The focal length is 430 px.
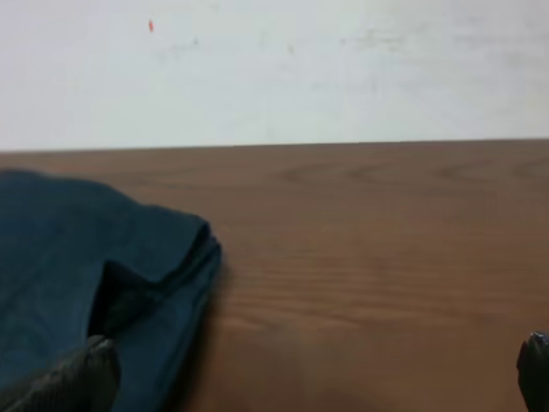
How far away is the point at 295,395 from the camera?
272mm

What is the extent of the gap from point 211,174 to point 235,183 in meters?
0.043

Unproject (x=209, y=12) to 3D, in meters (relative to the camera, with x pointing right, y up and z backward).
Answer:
(-0.081, 0.244, -0.544)

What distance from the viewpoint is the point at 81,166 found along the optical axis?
60.2 cm

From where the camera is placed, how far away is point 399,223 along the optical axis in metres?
0.426

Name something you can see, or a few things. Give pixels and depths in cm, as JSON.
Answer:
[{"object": "pale wall", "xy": [423, 50], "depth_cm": 53.9}]

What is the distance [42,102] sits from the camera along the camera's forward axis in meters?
0.626

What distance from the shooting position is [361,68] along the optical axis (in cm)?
55.9

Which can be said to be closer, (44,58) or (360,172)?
(360,172)

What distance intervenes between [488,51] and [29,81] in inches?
24.45

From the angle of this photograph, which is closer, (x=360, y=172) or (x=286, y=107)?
(x=360, y=172)

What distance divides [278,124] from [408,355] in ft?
1.308

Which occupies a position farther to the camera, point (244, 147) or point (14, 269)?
point (244, 147)

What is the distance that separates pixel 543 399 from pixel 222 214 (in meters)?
0.405

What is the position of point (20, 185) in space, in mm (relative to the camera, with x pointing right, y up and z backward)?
(-203, 16, -363)

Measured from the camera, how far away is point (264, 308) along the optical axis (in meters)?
0.342

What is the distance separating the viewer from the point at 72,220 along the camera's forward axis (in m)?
0.326

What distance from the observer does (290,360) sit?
11.67 inches
